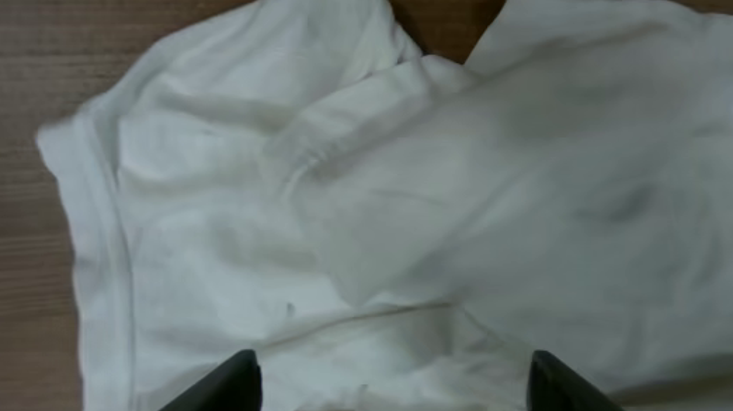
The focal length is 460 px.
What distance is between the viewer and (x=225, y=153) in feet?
0.63

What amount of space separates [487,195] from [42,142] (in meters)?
0.18

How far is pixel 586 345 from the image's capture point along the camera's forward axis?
22.4 centimetres

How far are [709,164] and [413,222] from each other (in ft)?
0.50

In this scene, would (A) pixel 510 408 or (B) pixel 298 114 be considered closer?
(B) pixel 298 114

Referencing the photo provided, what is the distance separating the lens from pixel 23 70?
181 millimetres

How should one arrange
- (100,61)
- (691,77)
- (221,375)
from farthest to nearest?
(691,77), (100,61), (221,375)

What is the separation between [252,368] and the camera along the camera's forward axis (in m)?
0.09

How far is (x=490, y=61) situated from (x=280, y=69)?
0.293ft

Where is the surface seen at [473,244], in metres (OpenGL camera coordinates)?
(0.050, -0.018, -0.209)

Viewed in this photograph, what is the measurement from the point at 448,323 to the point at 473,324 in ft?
0.04

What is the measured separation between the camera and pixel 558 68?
0.651ft

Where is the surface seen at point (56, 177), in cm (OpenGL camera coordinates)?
(-12.2, 1.1, -18.8)

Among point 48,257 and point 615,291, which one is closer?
point 48,257

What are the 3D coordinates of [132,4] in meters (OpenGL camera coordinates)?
(-0.089, 0.077, -0.180)

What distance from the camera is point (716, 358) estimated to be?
0.765 ft

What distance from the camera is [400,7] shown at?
0.19 m

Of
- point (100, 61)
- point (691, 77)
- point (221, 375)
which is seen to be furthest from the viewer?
point (691, 77)

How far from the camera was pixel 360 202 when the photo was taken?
0.660 ft

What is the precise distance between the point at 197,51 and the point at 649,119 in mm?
203

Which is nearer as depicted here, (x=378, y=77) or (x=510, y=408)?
(x=378, y=77)

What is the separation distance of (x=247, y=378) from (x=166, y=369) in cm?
14.0

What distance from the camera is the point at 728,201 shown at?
21.8cm
